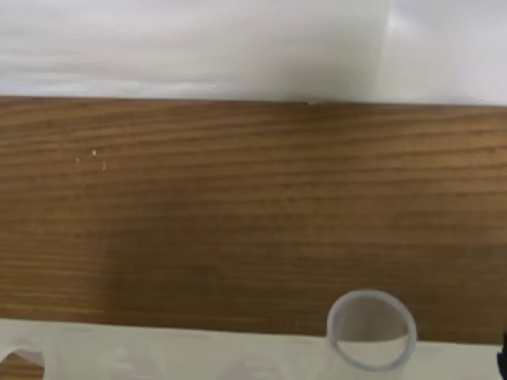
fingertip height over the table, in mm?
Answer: 136 mm
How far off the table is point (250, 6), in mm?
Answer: 65 mm
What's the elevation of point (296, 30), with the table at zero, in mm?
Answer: 50 mm
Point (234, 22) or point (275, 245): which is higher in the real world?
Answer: Point (234, 22)
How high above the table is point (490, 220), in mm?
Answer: 0 mm
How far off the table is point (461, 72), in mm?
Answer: 24 mm
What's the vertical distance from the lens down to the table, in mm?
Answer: 234 mm
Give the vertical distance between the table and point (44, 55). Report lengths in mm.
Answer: 30 mm
